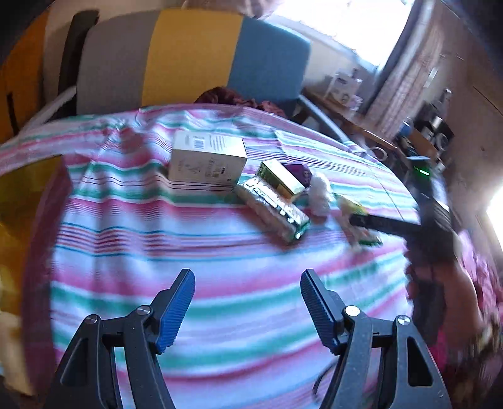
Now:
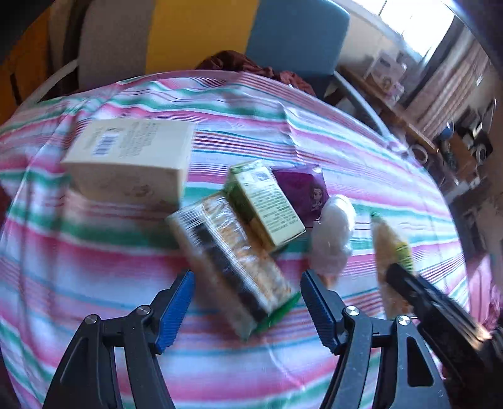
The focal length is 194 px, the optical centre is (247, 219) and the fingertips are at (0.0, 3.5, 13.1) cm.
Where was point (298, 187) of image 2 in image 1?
[296, 171]
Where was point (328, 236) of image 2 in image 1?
[317, 191]
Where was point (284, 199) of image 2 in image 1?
[291, 175]
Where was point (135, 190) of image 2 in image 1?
[215, 172]
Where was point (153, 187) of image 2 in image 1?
[227, 170]
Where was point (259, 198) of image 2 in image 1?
[280, 175]
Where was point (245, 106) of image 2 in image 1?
[251, 131]
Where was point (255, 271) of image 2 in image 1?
[287, 207]
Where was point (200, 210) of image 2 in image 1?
[253, 181]
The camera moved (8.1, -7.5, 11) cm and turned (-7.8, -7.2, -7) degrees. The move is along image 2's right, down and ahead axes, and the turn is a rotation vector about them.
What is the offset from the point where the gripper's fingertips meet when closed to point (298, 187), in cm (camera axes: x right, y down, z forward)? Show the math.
Match in image 1: (296, 171)
Lens distortion: too large to triangulate
Estimated depth ≈ 15.9 cm
Right of the camera ≈ 4.4 cm
Down from the camera ≈ -2.8 cm
From the fingertips = (right, down, depth) − fingertips = (4.4, -2.8, 15.9) − (0.0, 3.5, 13.1) = (4.4, -6.3, 2.8) cm
If I closed now, would that point be between the fingertips? no
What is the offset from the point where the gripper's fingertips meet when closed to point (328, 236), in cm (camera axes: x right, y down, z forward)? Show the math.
Match in image 1: (317, 191)
Lens distortion: small
Corrected for the turn = (317, 191) rotated by (7.8, 7.2, 7) degrees = (353, 172)
Parallax in y = 172 − 236 = -64 px
Pixels from centre = 172 − 219 = -47 px
Depth = (focal length × move down − pixels from centre × move ahead) ÷ parallax = (194 × (-7.5) − (-47) × 11) ÷ (-64) = (-1455 − (-517)) ÷ (-64) = -938 ÷ (-64) = 14.7 cm
Right of the camera ≈ 6.6 cm
Down from the camera ≈ 1.4 cm
From the fingertips = (right, down, depth) − fingertips = (6.6, 1.4, 14.7) − (0.0, 3.5, 13.1) = (6.6, -2.1, 1.6) cm
If I closed now, would that point be between the fingertips? no
